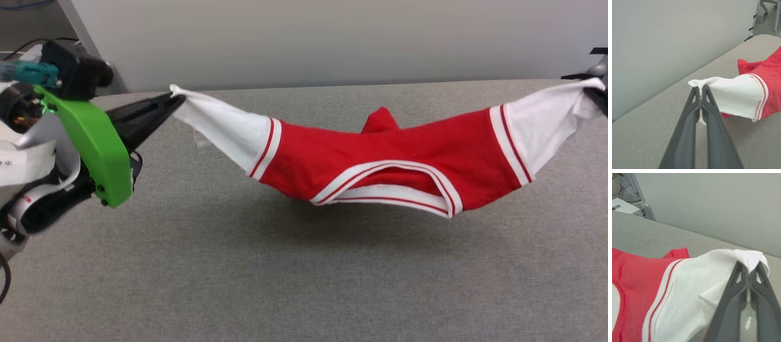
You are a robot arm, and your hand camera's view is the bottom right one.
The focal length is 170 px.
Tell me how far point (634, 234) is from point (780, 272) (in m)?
0.475

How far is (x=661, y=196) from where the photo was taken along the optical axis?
872 millimetres

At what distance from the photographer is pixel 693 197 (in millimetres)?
740

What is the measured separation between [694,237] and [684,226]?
14.90 inches

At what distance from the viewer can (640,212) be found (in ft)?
3.745

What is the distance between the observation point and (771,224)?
1.892 feet

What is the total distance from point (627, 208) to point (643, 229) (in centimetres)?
61.9

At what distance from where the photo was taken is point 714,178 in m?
0.595

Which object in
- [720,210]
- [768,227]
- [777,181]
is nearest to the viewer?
[777,181]

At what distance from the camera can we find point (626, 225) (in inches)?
25.67

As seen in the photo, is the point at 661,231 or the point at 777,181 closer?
the point at 777,181

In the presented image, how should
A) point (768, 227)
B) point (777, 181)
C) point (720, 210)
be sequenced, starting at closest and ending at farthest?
point (777, 181) → point (768, 227) → point (720, 210)

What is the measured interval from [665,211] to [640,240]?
0.416 m

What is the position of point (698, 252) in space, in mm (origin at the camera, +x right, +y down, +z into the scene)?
(6, -16, 501)

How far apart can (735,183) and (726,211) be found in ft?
0.457

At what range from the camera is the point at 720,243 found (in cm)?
53.2

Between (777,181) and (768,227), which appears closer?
(777,181)

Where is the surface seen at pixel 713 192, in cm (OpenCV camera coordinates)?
(6.3, -25.9, 64.7)

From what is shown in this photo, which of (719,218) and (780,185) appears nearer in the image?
(780,185)

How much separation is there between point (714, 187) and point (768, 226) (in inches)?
10.25

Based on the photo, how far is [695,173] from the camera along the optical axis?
0.637 meters

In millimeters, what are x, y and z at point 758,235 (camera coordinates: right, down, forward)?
(257, -92, 652)

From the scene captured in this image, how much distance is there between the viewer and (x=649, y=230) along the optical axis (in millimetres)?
610
